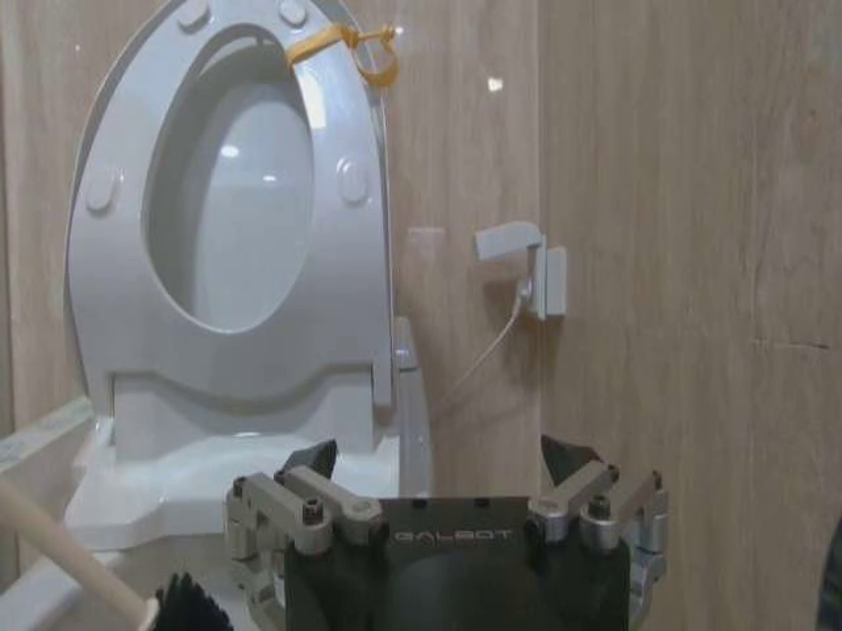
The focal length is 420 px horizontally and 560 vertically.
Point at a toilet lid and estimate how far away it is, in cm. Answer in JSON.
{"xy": [234, 301], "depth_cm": 54.4}
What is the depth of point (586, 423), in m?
0.633
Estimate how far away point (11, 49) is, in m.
0.811
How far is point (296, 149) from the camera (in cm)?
57.1
